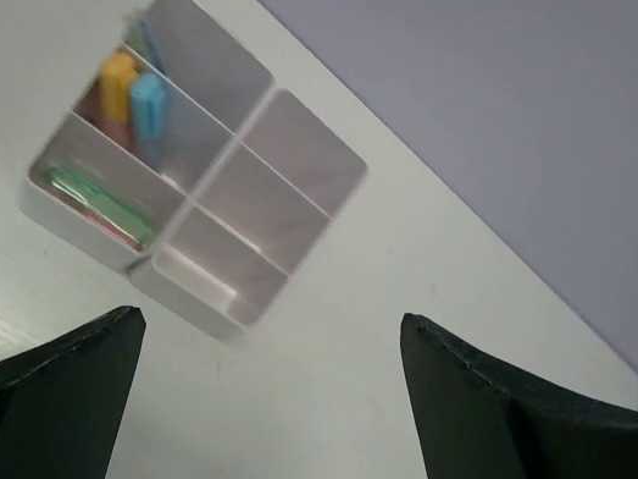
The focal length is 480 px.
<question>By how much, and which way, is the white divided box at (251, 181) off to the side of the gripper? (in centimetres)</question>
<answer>The arm's lateral step to align the jaws with the white divided box at (251, 181) is 2.3 cm left.</answer>
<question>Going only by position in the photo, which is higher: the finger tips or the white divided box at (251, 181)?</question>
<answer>The white divided box at (251, 181) is higher in the photo.</answer>
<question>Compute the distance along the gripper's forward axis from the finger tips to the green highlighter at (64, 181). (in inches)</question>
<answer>Counting only the direction the gripper points, the green highlighter at (64, 181) is ahead of the jaw tips by 7.9 in.</answer>
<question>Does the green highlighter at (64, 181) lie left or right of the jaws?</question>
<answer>Horizontally, the green highlighter at (64, 181) is offset from the gripper to the left.</answer>
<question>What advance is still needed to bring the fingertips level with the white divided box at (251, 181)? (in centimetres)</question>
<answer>The approach-axis offset between the TCP and the white divided box at (251, 181) is 19.6 cm.</answer>
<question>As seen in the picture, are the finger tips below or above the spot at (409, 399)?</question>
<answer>In the picture, the finger tips are above the spot at (409, 399).</answer>
